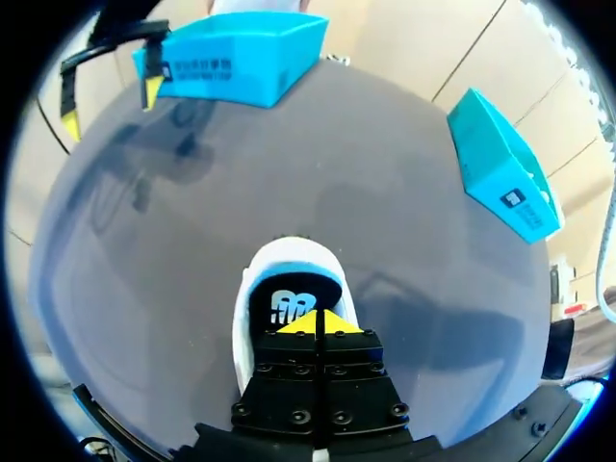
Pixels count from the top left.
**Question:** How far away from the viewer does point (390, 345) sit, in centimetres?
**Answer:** About 21.0 cm.

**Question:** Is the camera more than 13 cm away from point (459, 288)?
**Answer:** Yes.

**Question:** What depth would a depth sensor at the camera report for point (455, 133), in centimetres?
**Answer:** About 39.3 cm.

